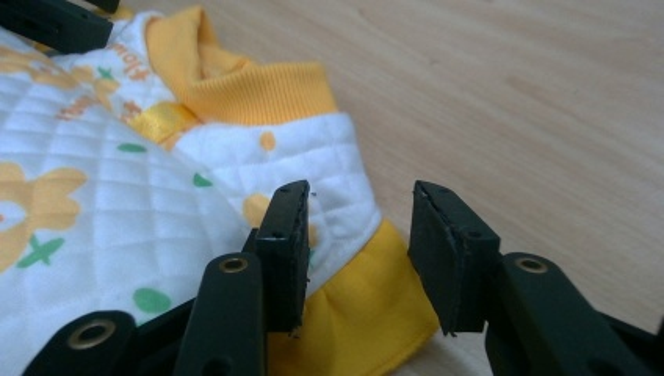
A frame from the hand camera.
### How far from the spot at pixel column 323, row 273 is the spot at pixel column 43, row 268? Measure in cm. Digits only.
6.7

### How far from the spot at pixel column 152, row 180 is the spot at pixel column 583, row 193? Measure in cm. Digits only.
14.8

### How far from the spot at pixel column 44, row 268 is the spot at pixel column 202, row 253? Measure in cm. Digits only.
3.4

